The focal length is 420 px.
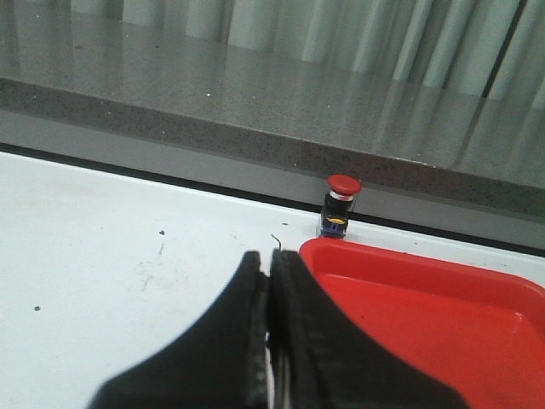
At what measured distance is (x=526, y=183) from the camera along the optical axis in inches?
20.38

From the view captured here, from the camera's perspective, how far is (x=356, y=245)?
1.423 ft

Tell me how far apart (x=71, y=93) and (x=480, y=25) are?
98.1 centimetres

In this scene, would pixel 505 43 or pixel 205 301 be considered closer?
pixel 205 301

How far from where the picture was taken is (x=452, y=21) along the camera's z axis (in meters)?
1.046

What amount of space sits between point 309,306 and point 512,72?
122.2 cm

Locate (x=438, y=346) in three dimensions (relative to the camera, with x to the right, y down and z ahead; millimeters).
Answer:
(144, 140, 367)

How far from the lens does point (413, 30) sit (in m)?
1.054

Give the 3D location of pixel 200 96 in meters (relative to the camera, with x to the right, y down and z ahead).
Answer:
(-0.104, -0.127, 0.597)

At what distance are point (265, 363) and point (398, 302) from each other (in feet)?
1.218

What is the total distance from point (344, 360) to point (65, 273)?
1.168 ft

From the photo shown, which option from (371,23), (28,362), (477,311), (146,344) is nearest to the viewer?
(28,362)

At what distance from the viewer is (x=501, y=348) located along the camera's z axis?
38.0 centimetres

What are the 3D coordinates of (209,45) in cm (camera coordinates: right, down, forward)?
(-15.6, -34.4, 103.1)

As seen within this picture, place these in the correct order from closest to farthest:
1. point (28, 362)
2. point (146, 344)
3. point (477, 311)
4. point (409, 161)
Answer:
point (28, 362) → point (146, 344) → point (477, 311) → point (409, 161)

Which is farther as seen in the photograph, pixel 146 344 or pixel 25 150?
pixel 25 150

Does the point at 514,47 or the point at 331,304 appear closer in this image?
the point at 331,304

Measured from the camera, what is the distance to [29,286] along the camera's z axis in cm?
34.3

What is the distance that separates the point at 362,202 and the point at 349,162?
61 mm

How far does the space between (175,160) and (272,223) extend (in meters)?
0.151

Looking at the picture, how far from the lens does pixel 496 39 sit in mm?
1059

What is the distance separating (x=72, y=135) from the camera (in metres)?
0.537

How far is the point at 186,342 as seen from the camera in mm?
73
